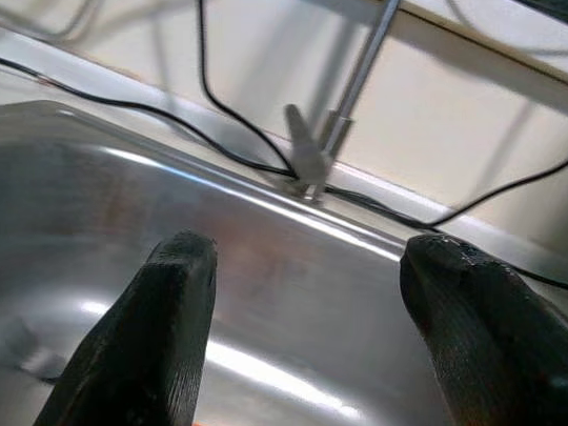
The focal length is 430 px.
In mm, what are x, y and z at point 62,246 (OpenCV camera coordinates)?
(-194, 29, 360)

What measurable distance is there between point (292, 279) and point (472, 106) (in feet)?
0.861

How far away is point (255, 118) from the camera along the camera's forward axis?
1.521ft

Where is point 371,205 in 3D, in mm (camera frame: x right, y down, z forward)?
(97, -9, 470)

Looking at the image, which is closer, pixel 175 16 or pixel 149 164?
pixel 149 164

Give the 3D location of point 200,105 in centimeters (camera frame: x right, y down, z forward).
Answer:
(-9.4, -12.0, 46.3)

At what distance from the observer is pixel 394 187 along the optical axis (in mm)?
480

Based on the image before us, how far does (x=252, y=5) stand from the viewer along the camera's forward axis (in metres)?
0.424

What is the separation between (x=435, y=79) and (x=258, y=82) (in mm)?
186

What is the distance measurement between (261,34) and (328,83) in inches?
3.41

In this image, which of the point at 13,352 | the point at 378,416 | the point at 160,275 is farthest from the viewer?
the point at 378,416

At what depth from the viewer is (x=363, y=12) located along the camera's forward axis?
0.419m

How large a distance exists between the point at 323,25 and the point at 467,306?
16.14 inches

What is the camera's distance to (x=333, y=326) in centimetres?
42.1

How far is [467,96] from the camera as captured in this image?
0.441 metres

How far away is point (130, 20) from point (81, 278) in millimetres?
270

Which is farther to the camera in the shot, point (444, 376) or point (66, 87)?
point (66, 87)

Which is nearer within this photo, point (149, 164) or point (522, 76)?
point (149, 164)

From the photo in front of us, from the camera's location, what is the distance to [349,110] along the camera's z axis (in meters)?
0.393

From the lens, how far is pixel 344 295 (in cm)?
40.8

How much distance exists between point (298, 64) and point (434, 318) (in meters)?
0.398

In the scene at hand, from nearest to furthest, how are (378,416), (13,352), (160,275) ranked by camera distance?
1. (160,275)
2. (13,352)
3. (378,416)

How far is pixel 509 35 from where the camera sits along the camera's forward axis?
396mm
